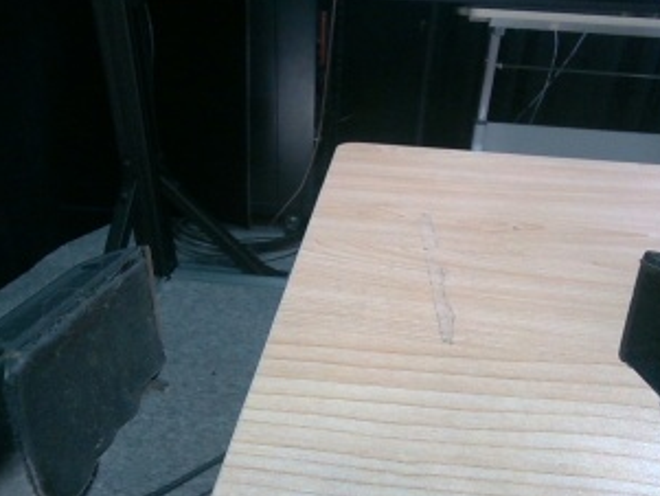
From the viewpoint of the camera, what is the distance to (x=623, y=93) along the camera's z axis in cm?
179.9

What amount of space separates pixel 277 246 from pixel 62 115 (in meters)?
0.686

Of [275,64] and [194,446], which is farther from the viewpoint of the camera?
[275,64]

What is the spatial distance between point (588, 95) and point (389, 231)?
1872 millimetres

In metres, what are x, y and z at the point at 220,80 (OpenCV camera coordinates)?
(-0.308, -0.473, 1.354)

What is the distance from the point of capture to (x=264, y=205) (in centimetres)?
158.9

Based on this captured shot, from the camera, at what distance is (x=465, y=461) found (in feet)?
0.534

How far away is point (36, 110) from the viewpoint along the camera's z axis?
1110mm

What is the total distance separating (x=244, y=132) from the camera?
1.433 m

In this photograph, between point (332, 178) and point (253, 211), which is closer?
point (332, 178)

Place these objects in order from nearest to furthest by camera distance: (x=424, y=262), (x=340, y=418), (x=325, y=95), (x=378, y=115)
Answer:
(x=340, y=418)
(x=424, y=262)
(x=325, y=95)
(x=378, y=115)

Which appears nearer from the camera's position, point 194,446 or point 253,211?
point 194,446

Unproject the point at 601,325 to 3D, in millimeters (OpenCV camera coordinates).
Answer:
(137, 39, 233)

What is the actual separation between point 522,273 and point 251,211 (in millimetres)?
1354

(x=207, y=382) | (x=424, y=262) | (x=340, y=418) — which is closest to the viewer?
(x=340, y=418)

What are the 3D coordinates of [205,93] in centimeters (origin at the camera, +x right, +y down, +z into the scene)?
(-35.3, -43.9, 136.5)

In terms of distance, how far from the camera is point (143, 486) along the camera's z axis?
835mm

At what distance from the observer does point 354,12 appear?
1639 millimetres

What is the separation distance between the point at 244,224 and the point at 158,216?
0.496m

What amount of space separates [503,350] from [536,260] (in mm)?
99

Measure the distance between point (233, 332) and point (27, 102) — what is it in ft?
2.307

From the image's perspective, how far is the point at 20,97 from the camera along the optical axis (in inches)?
41.93

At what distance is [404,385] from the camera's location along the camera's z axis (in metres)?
0.195
